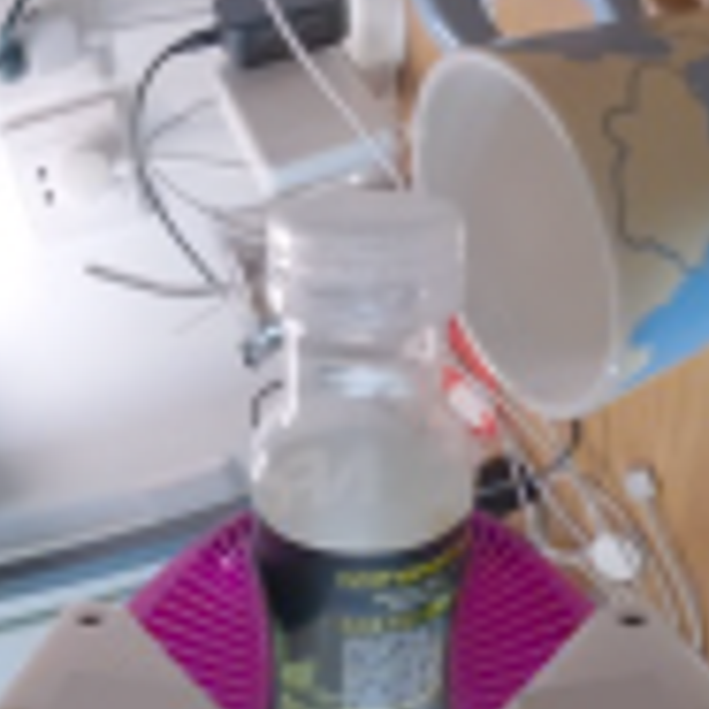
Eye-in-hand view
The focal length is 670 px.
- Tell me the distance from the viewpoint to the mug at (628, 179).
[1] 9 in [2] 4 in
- 2
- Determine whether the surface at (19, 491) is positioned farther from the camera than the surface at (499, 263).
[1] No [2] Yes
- 2
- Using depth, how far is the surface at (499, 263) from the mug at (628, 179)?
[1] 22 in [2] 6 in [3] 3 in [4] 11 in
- 3
